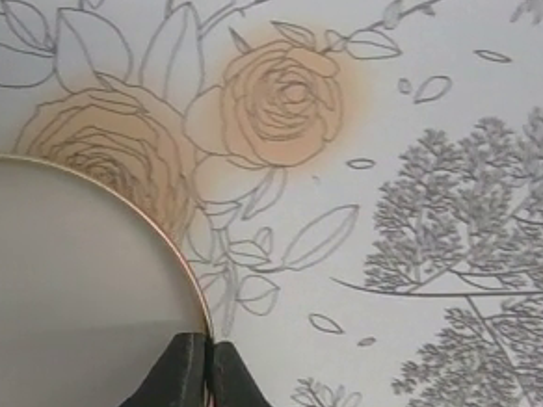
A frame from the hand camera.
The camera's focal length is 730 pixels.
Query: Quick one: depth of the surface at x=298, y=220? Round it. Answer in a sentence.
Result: It's about 16 cm away.
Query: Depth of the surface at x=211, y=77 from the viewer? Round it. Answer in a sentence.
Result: That's 15 cm.
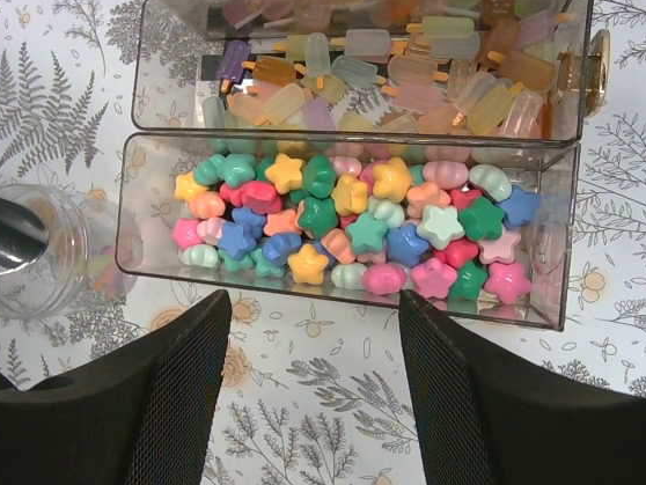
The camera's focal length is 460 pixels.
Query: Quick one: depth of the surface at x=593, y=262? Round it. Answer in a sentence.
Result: It's about 25 cm away.
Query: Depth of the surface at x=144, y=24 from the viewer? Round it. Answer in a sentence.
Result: That's 26 cm.
